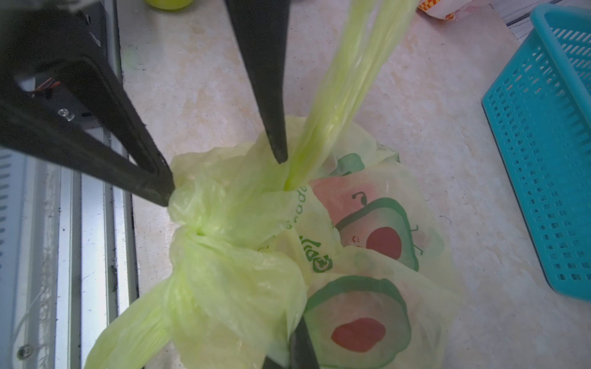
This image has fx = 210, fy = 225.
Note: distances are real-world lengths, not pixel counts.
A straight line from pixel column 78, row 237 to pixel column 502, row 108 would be 54 centimetres long.
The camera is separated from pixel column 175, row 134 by 25 centimetres.
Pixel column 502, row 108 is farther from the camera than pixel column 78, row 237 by 9 centimetres.
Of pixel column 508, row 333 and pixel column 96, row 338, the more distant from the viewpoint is pixel column 508, row 333.
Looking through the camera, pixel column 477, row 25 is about 39 centimetres away.
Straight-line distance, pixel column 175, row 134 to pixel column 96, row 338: 20 centimetres.
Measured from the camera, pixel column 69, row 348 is 18 centimetres away.
